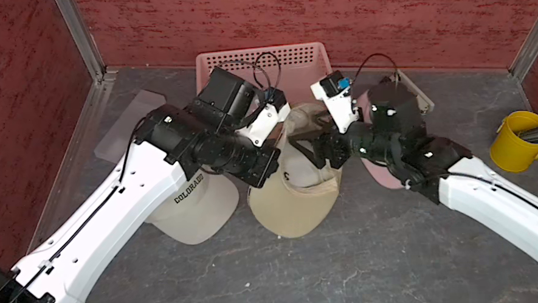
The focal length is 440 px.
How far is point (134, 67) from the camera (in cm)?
124.5
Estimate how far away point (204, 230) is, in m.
0.92
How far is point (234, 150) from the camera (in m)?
0.61
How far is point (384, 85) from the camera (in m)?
0.65
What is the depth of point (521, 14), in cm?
113.2
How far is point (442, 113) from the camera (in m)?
1.15
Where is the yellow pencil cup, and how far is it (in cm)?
(513, 153), 97.4 cm
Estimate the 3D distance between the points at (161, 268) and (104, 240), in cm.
48.8
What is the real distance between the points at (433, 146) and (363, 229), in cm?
38.7
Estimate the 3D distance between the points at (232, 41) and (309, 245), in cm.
57.7
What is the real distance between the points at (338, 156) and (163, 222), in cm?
44.0
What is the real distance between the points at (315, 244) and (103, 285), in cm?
42.9
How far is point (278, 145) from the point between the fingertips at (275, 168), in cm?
4.2
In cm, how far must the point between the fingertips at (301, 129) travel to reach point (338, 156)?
10.7
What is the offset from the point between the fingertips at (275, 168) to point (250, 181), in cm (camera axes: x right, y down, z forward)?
-3.4, 0.6, -10.2
